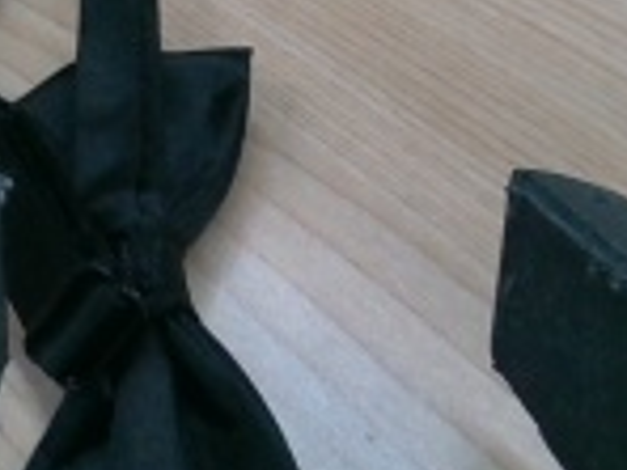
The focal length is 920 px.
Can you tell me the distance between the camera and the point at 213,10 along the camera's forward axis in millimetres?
182

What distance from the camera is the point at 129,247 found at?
126mm

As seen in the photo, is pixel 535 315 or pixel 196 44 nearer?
pixel 535 315

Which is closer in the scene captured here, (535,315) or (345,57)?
(535,315)

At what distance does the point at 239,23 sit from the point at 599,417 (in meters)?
0.116

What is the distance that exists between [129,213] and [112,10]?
4.3 cm

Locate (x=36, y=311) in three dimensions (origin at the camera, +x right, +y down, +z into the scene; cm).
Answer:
(-3.8, 1.1, 12.4)

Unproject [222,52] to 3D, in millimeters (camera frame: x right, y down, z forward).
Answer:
(-16, -31, 154)

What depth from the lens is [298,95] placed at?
0.544 ft

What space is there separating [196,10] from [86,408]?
0.093 meters

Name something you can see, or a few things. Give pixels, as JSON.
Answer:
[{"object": "bow tie", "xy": [129, 383]}]

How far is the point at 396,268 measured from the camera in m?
0.143

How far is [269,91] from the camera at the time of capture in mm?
167

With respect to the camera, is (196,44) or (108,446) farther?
(196,44)

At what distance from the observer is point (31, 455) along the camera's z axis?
127mm

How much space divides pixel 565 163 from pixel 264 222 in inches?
1.93

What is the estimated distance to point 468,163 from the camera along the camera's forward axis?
0.155 meters

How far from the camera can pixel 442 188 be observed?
152mm
